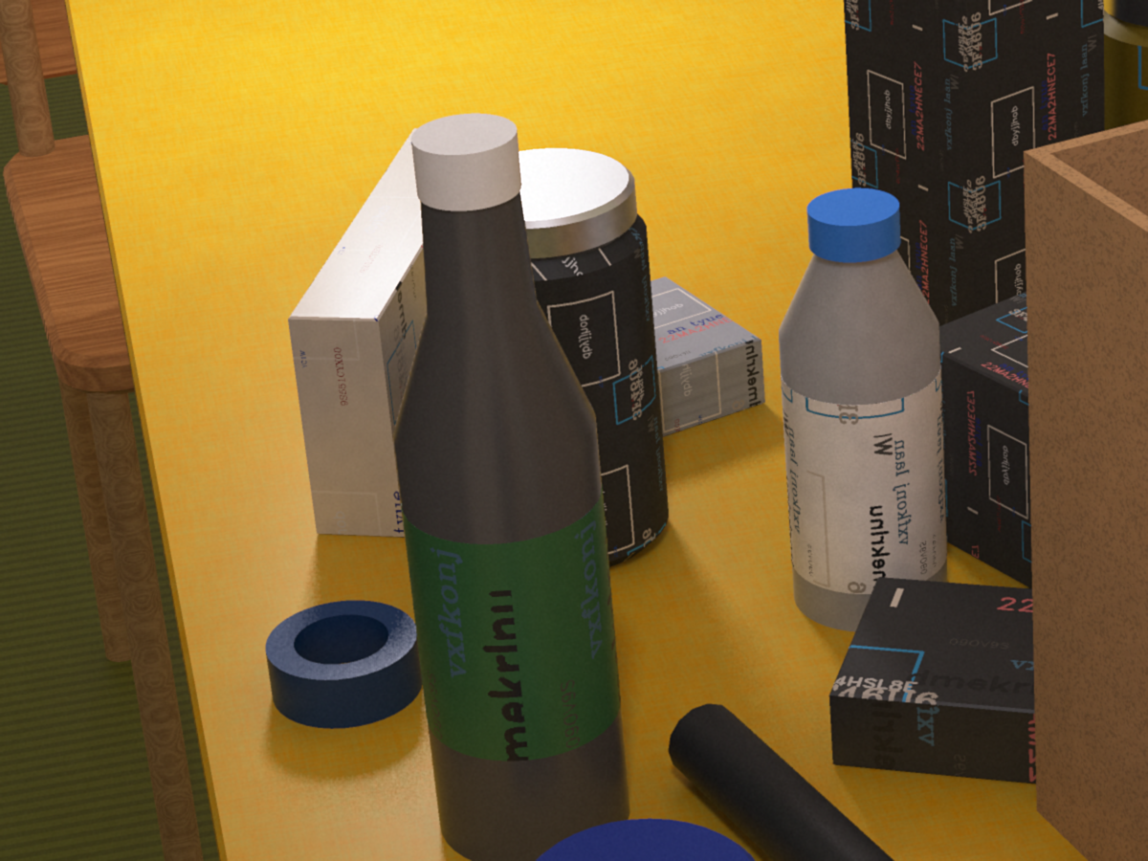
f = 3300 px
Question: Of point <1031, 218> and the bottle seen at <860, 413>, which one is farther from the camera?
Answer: the bottle seen at <860, 413>

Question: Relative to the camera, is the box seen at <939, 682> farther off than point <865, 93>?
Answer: no

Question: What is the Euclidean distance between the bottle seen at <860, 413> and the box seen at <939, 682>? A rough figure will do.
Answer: approx. 0.10 meters

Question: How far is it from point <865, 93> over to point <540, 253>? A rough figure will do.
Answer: approx. 0.21 meters

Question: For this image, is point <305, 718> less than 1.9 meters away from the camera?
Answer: yes

